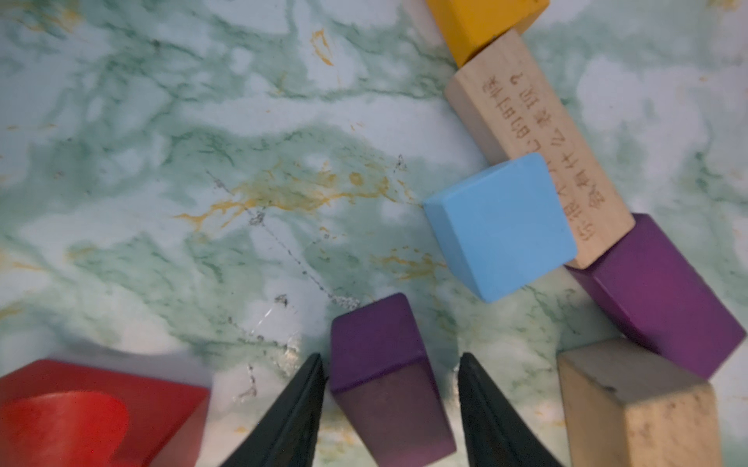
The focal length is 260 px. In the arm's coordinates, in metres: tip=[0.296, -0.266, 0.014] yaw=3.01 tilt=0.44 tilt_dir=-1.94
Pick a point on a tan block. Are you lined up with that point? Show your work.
Tan block: at (632, 404)
Spot straight below the gripper: (386, 366)
Gap right in the picture ≈ 0.071 m
Gap up in the picture ≈ -0.001 m
Picture right, in the arm's axes = (cos(yaw), sin(yaw)) = (cos(3.01), sin(3.01)) = (-0.991, 0.131)
Picture up, in the arm's axes = (-sin(yaw), cos(yaw)) = (-0.131, -0.991)
Move = gap right × picture right + gap up × picture up = 0.071 × (-0.991, 0.131) + (-0.001) × (-0.131, -0.991) = (-0.070, 0.010) m
Goal = tip + move = (0.296, -0.266) + (-0.070, 0.010) = (0.226, -0.256) m
Distance to move = √((-0.070)² + 0.010²) = 0.071 m
Lined up (within 0.02 m)? 0.071 ≥ 0.02, so no
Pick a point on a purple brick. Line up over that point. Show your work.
Purple brick: at (376, 343)
Spot straight below the gripper: (386, 366)
Gap right in the picture ≈ -0.004 m
Gap up in the picture ≈ 0.014 m
Picture right, in the arm's axes = (cos(yaw), sin(yaw)) = (cos(3.01), sin(3.01)) = (-0.991, 0.131)
Picture up, in the arm's axes = (-sin(yaw), cos(yaw)) = (-0.131, -0.991)
Move = gap right × picture right + gap up × picture up = -0.004 × (-0.991, 0.131) + 0.014 × (-0.131, -0.991) = (0.002, -0.014) m
Goal = tip + move = (0.296, -0.266) + (0.002, -0.014) = (0.298, -0.280) m
Distance to move = √(0.002² + (-0.014)²) = 0.014 m
Lined up before moving (within 0.02 m)? 0.014 < 0.02, so yes
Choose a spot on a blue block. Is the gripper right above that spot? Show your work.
Blue block: at (501, 226)
Spot straight below the gripper: (386, 366)
Gap right in the picture ≈ 0.033 m
Gap up in the picture ≈ 0.049 m
Picture right, in the arm's axes = (cos(yaw), sin(yaw)) = (cos(3.01), sin(3.01)) = (-0.991, 0.131)
Picture up, in the arm's axes = (-sin(yaw), cos(yaw)) = (-0.131, -0.991)
Move = gap right × picture right + gap up × picture up = 0.033 × (-0.991, 0.131) + 0.049 × (-0.131, -0.991) = (-0.039, -0.044) m
Goal = tip + move = (0.296, -0.266) + (-0.039, -0.044) = (0.257, -0.310) m
Distance to move = √((-0.039)² + (-0.044)²) = 0.059 m
Lined up (within 0.02 m)? 0.059 ≥ 0.02, so no
